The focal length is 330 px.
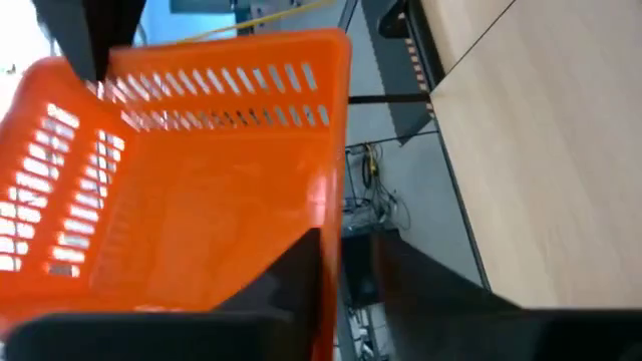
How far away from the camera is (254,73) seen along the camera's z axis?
0.441 feet

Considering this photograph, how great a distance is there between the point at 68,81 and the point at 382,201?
2.55 m

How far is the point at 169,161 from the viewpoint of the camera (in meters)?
0.17

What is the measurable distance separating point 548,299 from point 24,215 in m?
0.35

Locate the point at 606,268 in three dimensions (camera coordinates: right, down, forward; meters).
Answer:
(0.193, 0.058, 0.219)

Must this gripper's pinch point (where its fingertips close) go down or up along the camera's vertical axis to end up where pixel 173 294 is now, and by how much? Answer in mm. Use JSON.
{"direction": "down", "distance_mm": 33}

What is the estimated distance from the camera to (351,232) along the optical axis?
92.23 inches

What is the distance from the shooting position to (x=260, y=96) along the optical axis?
0.478 feet

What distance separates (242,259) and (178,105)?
0.261 feet

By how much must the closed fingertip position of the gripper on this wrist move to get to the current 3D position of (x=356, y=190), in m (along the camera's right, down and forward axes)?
(0.297, 0.041, 2.928)

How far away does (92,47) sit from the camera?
12.7 centimetres

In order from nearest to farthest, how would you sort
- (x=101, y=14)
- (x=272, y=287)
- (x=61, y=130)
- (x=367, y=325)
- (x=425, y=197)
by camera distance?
1. (x=272, y=287)
2. (x=101, y=14)
3. (x=61, y=130)
4. (x=425, y=197)
5. (x=367, y=325)

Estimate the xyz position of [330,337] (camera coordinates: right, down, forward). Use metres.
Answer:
(0.002, 0.038, 0.080)

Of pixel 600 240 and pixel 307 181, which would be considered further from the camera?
pixel 600 240

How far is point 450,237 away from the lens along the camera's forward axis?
183.2 centimetres

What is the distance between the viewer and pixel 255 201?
0.16 metres

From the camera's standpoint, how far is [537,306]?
10.91 inches

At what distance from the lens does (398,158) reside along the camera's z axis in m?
2.30

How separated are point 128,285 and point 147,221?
0.104 ft

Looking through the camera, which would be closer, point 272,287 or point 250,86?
point 272,287

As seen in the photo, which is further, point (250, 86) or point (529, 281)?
point (529, 281)

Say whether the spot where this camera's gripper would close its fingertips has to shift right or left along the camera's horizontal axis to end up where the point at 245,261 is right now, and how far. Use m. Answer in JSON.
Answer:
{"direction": "left", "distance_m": 0.046}

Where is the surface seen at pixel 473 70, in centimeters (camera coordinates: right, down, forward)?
(14.5, -10.9, 31.2)

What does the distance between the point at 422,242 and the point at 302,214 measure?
6.919 feet

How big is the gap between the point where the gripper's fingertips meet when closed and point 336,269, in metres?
0.03

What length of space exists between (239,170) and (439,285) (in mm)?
122

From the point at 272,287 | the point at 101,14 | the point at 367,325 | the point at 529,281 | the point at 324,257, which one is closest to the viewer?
the point at 272,287
